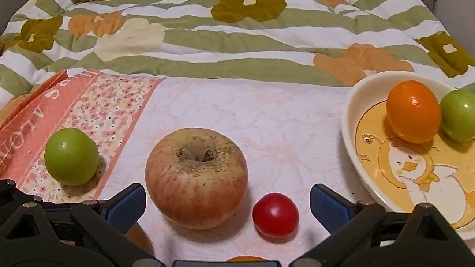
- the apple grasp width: 6.8 centimeters
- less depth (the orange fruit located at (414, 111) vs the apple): The apple
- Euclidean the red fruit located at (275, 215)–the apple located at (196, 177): 6.1 centimeters
